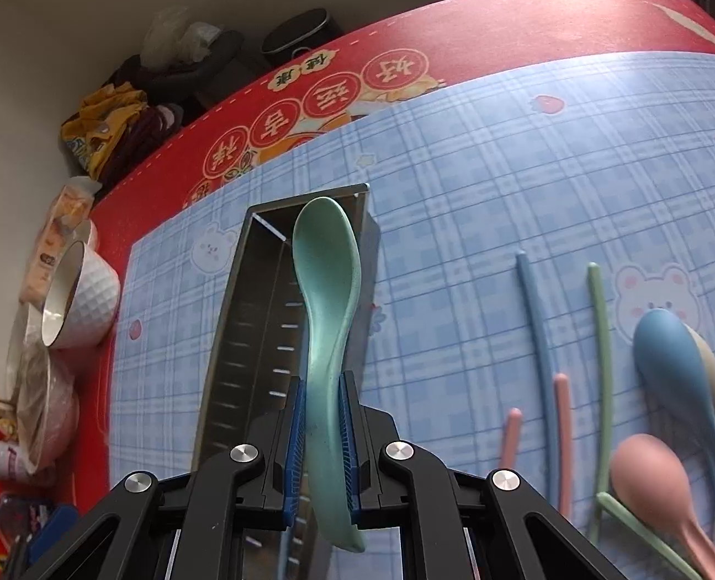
From the lens, pixel 233,381 is about 21 cm away.
Of pixel 324,83 and pixel 421,205, the one nearer the lens is pixel 421,205.
The distance from the camera to pixel 126,255 comes out to 39 cm.
The depth at pixel 369,377 is 20 cm.
